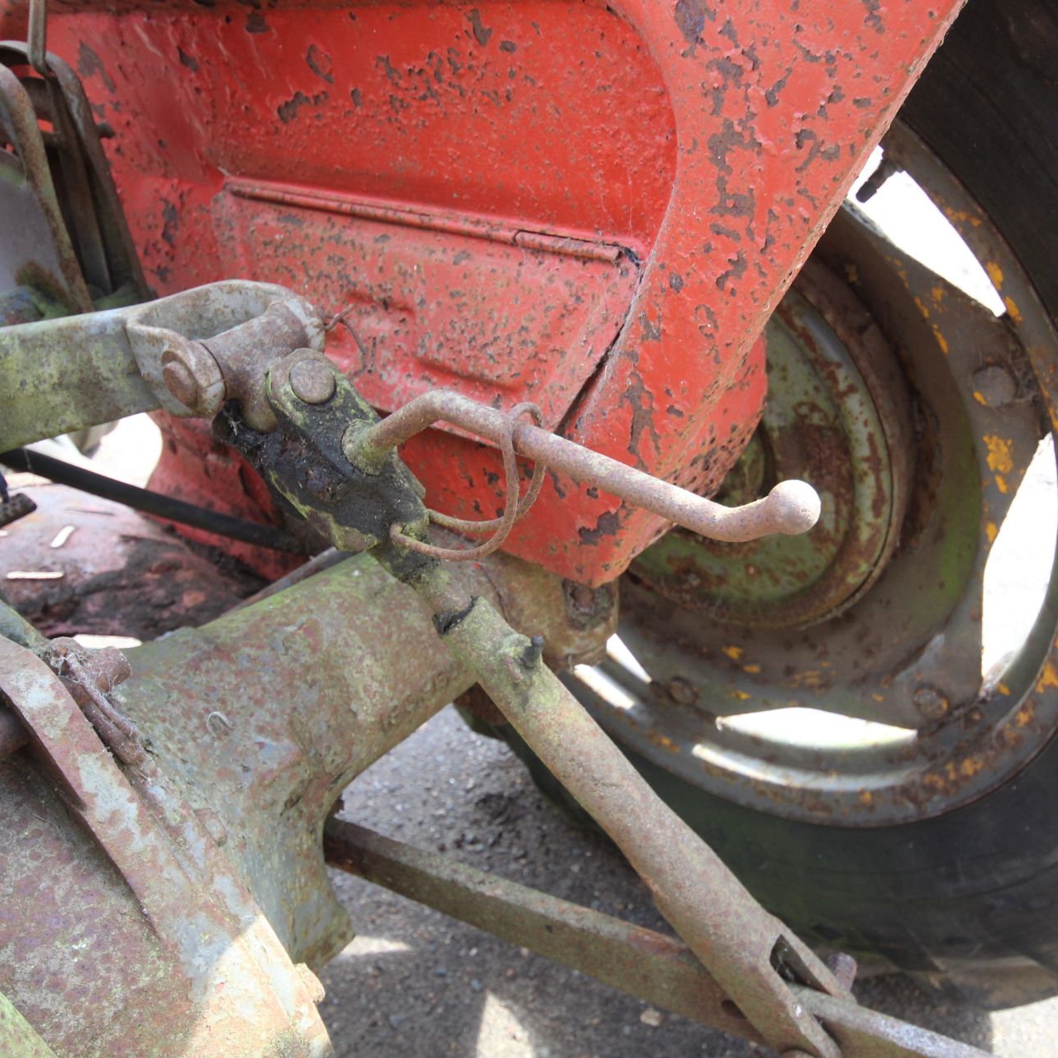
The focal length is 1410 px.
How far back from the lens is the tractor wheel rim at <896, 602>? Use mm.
The tractor wheel rim at <896, 602> sits about 1439 mm away.

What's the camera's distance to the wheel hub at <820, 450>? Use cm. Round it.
Looks like 139 cm.

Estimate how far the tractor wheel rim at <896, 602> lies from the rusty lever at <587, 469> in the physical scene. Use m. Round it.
The distance is about 0.64 m.

